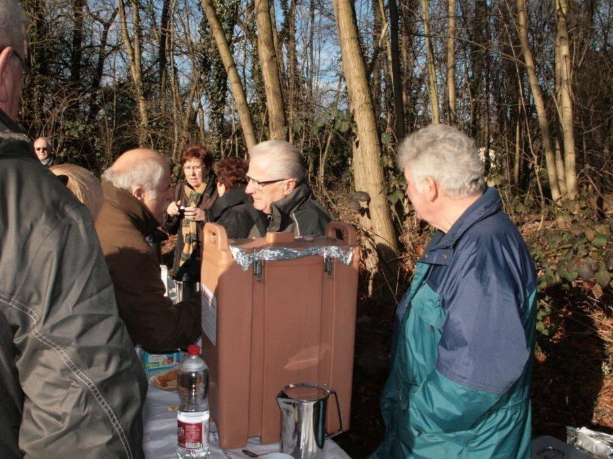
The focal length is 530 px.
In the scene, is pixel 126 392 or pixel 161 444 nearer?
pixel 126 392

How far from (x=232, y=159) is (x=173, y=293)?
150cm

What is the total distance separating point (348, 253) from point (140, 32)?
12.9 metres

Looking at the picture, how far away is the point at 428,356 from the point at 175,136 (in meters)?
10.1

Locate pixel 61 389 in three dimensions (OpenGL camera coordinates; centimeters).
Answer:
(-44, -29, -94)

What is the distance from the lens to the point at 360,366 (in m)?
4.46

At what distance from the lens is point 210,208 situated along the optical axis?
4390 mm

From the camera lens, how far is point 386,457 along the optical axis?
1.85 meters

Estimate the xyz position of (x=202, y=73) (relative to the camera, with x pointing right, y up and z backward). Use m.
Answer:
(-2.11, 3.19, -10.78)

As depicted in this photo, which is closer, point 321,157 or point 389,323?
point 389,323

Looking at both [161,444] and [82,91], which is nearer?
[161,444]

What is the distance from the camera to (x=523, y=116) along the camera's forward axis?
11.7 meters

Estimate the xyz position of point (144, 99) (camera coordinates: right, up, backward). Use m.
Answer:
(-3.63, 2.92, -11.87)

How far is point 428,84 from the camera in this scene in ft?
34.6

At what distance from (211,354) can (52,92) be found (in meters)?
12.5

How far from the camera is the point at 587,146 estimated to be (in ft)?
31.8

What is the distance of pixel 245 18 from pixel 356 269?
8.64m

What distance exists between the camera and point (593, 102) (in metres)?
9.68

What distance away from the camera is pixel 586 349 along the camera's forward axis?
4.31 meters

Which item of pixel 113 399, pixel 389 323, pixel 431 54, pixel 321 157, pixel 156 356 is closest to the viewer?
pixel 113 399

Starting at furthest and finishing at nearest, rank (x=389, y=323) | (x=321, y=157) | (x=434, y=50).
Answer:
(x=434, y=50)
(x=321, y=157)
(x=389, y=323)

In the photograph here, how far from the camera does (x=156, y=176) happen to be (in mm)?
2154

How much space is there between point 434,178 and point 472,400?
68 centimetres
